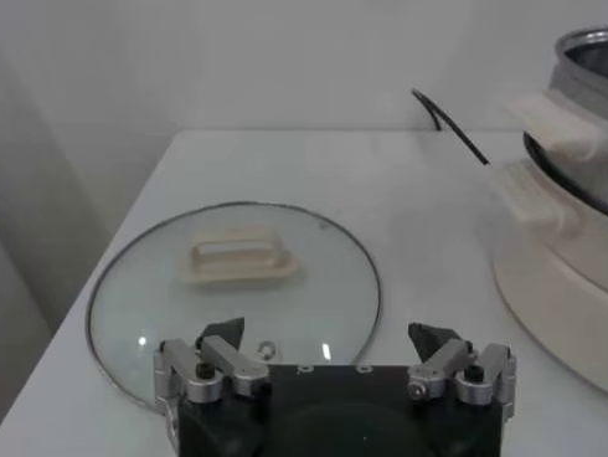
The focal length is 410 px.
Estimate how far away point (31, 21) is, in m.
0.580
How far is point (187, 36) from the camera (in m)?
0.600
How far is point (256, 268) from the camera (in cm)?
37.9
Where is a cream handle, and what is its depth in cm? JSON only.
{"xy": [240, 260], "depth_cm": 38.2}
